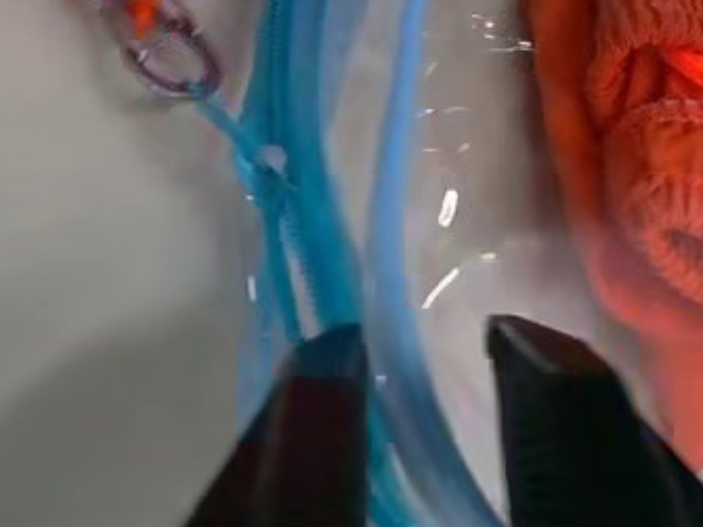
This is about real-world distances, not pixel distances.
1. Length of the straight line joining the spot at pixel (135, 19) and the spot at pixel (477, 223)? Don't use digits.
Seven centimetres.
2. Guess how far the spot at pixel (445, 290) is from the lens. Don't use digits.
Fourteen centimetres.
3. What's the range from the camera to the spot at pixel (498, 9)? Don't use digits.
Seventeen centimetres.
